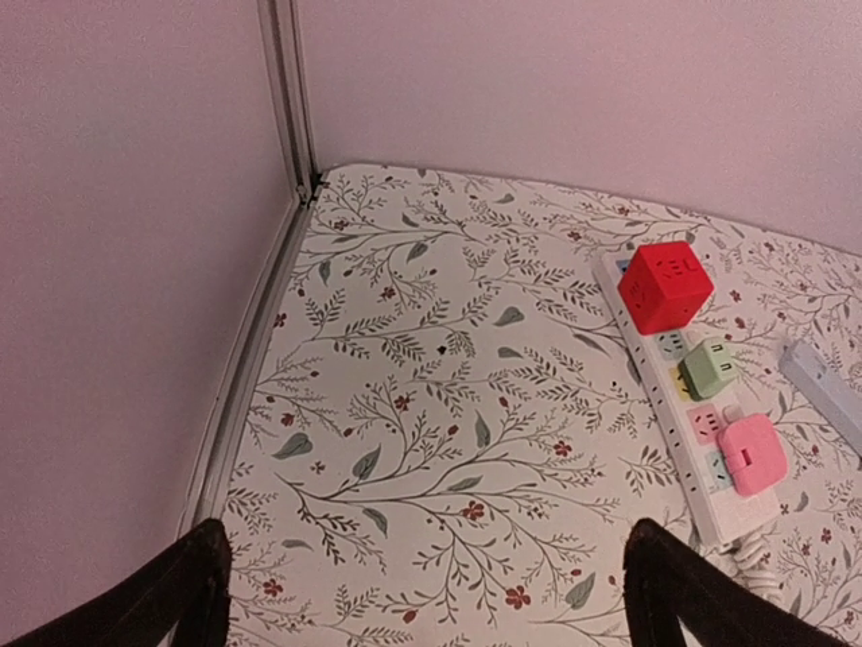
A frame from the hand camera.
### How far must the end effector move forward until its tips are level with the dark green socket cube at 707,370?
~219 mm

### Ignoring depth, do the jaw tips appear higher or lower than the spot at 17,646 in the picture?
higher

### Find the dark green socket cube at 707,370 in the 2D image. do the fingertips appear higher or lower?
lower

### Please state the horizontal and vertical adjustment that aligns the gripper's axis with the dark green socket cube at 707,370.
231 mm to the right; 91 mm down

